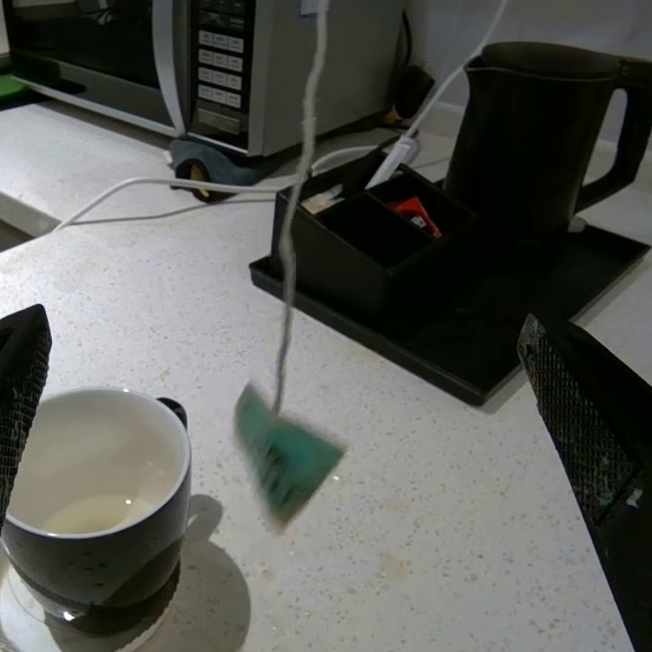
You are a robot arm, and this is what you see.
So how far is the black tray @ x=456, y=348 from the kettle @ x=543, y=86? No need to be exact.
24 cm
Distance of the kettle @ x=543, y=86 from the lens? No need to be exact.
52 cm
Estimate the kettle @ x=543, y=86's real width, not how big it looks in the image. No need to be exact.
18 cm
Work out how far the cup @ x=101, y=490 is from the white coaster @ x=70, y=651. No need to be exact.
8 cm
